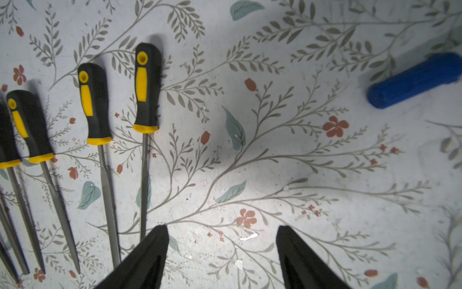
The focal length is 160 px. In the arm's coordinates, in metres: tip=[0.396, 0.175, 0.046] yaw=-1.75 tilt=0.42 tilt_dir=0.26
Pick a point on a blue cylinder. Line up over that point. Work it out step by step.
Blue cylinder: pixel (414, 80)
Where the gripper would land: (233, 203)
Offset right in the image ≈ 0.104 m
Offset up in the image ≈ 0.083 m
Image right, in the arm's axes = (cos(yaw), sin(yaw)) = (cos(-1.75), sin(-1.75)) = (-0.178, -0.984)
Image up, in the arm's axes = (-sin(yaw), cos(yaw)) = (0.984, -0.178)
Move = offset right · image right + offset up · image up = 0.104 · (-0.178, -0.984) + 0.083 · (0.984, -0.178) = (0.063, -0.117) m
Goal = tip + move = (0.396, 0.175) + (0.063, -0.117) = (0.459, 0.058) m
Length of the move = √(0.063² + (-0.117)²) = 0.133 m
Lined up already (within 0.02 m)? 0.133 ≥ 0.02, so no
